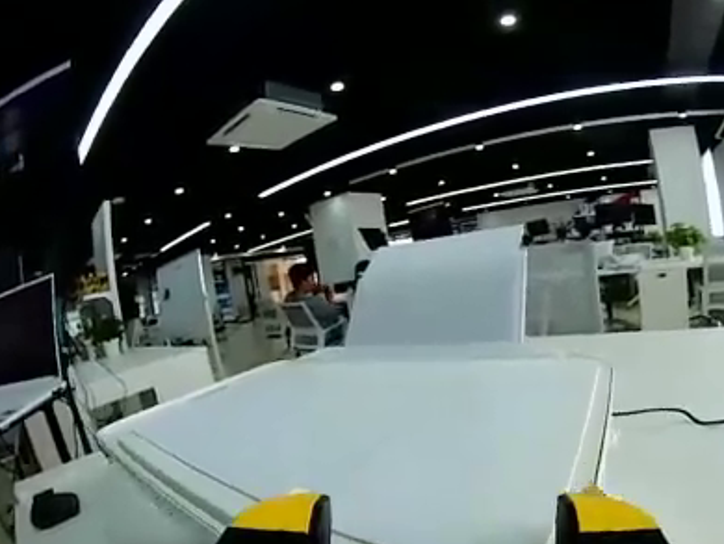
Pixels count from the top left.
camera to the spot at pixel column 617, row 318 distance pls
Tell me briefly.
It's roughly 3.30 m from the lens.
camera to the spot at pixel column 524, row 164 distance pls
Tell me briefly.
It's roughly 4.87 m from the lens.
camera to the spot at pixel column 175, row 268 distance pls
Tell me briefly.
It's roughly 2.93 m from the lens.
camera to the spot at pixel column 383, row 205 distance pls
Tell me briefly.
It's roughly 5.31 m from the lens.
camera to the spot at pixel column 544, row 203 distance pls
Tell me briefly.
It's roughly 4.79 m from the lens.
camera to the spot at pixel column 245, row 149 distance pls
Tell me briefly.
It's roughly 4.56 m from the lens.
